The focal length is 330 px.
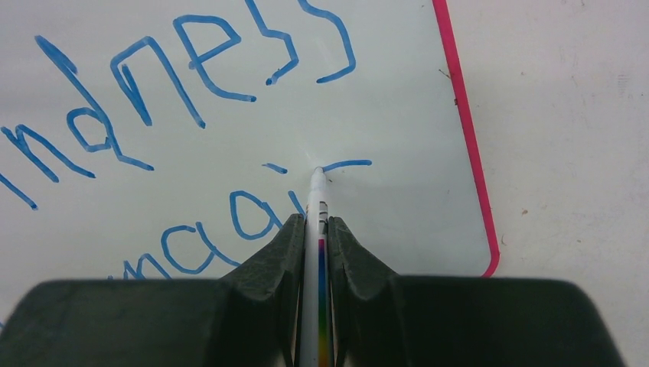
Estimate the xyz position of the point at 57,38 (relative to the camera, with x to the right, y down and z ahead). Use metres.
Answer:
(-0.114, -0.062, 0.141)

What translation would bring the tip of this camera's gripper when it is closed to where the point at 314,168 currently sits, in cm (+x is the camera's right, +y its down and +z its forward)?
(-0.1, -2.6, 3.2)

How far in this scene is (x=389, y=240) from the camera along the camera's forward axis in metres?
0.21

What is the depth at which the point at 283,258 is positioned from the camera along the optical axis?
0.09 meters

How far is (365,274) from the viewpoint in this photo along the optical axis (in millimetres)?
81

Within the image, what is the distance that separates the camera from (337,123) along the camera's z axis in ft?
0.56

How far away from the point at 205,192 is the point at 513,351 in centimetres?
17.4

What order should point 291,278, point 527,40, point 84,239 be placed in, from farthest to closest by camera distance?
1. point 527,40
2. point 84,239
3. point 291,278

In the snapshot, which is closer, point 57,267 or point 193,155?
point 193,155

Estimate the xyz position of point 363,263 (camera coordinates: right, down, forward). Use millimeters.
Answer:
(11, 22, 89)

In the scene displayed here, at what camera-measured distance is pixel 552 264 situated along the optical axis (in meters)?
0.25

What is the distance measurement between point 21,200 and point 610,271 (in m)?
0.39

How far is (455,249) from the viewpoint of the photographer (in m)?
0.22

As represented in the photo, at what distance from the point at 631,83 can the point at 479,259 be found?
8.01 inches

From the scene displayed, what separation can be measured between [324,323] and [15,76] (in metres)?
0.17

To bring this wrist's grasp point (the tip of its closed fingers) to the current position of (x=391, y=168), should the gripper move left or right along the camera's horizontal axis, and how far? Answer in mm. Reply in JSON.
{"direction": "right", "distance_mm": 42}

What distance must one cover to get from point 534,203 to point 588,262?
56 mm

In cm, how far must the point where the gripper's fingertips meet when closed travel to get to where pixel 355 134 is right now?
5.4

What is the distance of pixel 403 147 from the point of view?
18.0cm

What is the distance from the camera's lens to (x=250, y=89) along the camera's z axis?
0.519 feet

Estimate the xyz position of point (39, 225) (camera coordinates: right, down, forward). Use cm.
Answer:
(-15.8, 2.4, 18.3)

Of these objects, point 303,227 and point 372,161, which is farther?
point 372,161

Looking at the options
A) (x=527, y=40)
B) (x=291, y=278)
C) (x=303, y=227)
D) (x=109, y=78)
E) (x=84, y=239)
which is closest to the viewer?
(x=291, y=278)

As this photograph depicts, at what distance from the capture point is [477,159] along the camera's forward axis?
27.9cm

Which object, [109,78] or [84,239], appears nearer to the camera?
[109,78]

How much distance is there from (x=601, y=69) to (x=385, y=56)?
242 mm

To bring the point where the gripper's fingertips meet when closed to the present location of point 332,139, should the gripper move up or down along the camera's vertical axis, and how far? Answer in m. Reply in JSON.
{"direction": "up", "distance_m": 0.041}
